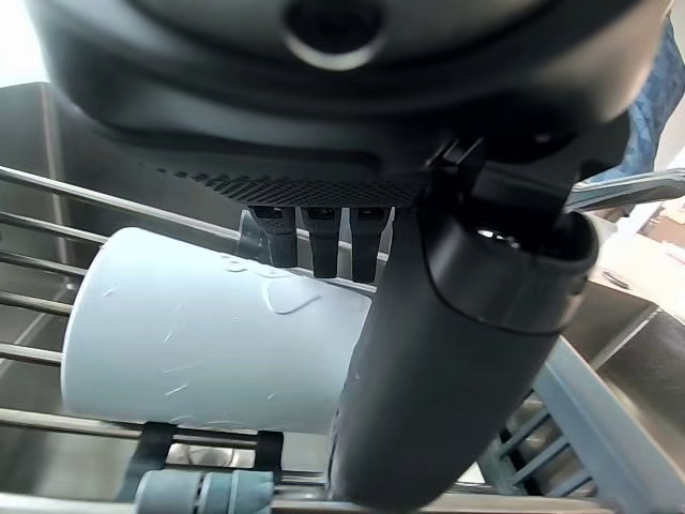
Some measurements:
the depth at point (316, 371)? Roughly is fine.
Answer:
135 millimetres
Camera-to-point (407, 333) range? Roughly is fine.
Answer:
64 millimetres
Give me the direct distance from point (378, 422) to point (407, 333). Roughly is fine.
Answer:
27 millimetres
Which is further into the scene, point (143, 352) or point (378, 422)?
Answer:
Point (143, 352)
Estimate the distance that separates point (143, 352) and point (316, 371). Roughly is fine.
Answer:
65 millimetres
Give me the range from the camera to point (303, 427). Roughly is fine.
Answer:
142 millimetres
